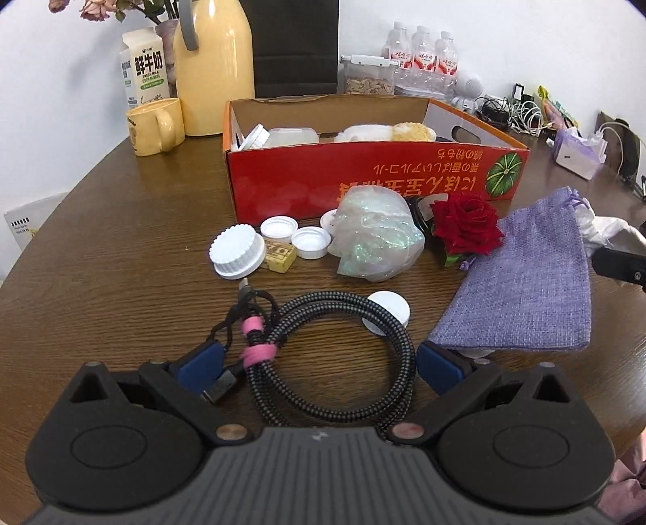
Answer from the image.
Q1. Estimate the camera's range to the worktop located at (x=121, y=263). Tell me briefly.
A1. 223mm or so.

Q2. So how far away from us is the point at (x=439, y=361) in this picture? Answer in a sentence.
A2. I'd say 115mm.

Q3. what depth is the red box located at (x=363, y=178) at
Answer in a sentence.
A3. The depth is 245mm.

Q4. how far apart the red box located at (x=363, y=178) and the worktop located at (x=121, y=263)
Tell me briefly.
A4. Straight line: 224mm.

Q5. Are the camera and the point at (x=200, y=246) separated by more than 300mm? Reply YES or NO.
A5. NO

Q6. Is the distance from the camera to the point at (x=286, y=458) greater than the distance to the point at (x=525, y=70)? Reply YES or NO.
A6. NO

